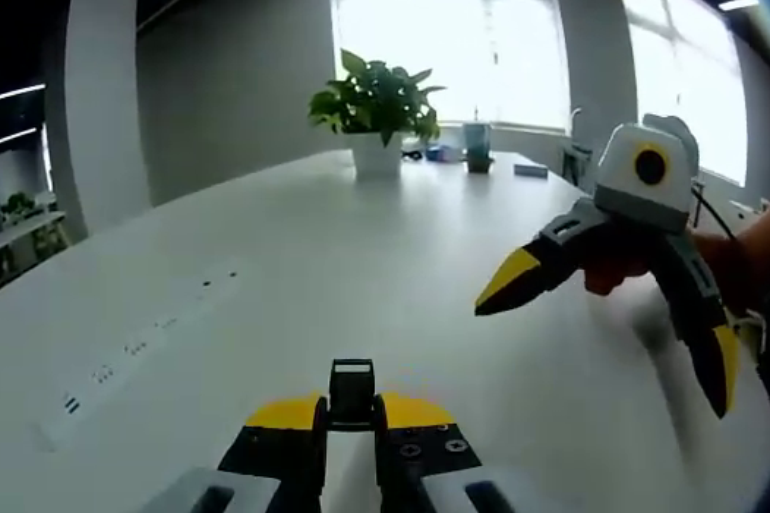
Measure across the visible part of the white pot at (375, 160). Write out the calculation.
True size ≈ 12.6 cm
Edges: (354, 156), (400, 156)
Size in pixels = 400 − 354 = 46 px
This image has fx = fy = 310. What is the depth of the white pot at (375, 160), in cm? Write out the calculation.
Distance from the camera = focal length × true size / size in pixels = 310 × 12.6 / 46 = 84.9 cm
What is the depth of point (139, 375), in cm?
19.3
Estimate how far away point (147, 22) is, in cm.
217.9
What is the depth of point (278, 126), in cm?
236.2
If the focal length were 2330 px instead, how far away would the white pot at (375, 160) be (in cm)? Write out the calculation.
Distance from the camera = focal length × true size / size in pixels = 2330 × 12.6 / 46 = 638.2 cm
